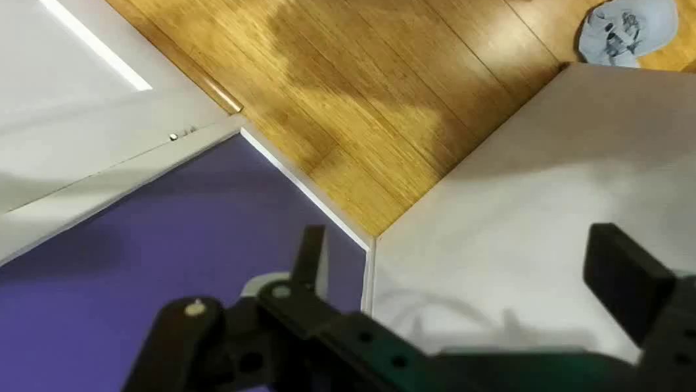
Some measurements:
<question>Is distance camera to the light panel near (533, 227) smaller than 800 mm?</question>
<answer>yes</answer>
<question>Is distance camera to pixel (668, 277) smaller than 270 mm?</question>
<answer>yes</answer>
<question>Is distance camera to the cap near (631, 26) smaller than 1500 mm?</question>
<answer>yes</answer>
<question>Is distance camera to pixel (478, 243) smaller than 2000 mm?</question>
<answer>yes</answer>
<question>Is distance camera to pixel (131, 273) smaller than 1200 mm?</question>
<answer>yes</answer>
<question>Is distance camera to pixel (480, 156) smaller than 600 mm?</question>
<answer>no</answer>
